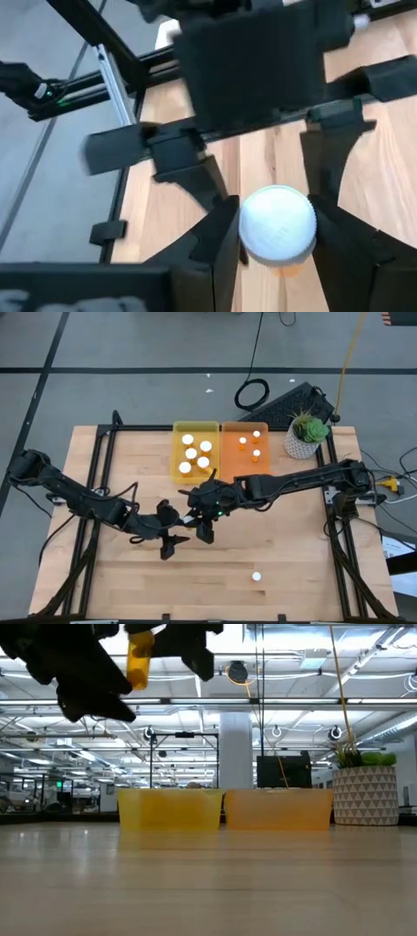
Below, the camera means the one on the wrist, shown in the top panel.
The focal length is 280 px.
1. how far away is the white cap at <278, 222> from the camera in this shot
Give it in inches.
Around 3.7 inches.
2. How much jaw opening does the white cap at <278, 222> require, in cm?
The white cap at <278, 222>: about 2.8 centimeters.
